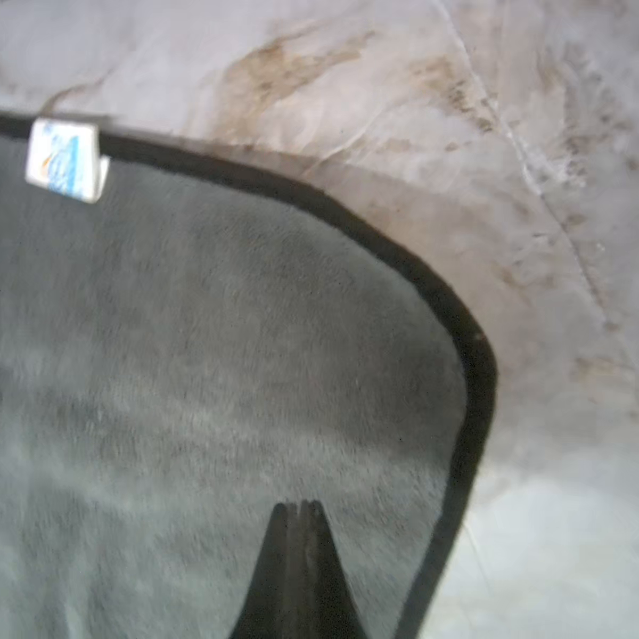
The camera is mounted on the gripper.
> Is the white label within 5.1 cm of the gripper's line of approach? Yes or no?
No.
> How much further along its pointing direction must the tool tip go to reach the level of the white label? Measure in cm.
I'd say 9 cm.
